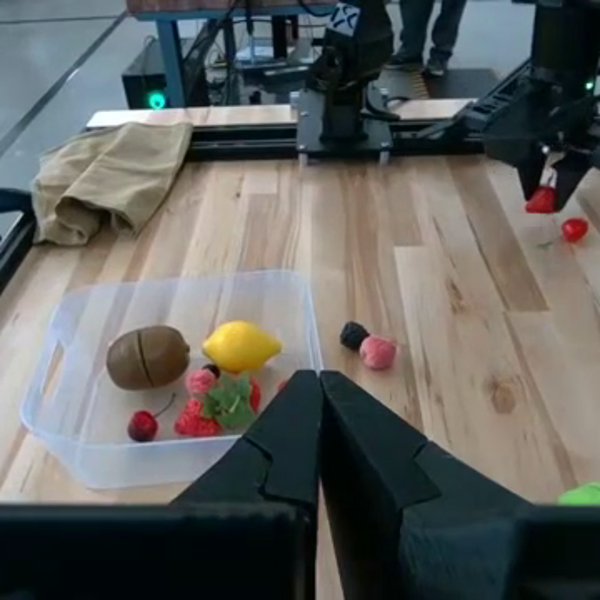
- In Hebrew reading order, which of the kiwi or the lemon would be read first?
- The lemon
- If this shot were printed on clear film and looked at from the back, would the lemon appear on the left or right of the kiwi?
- Left
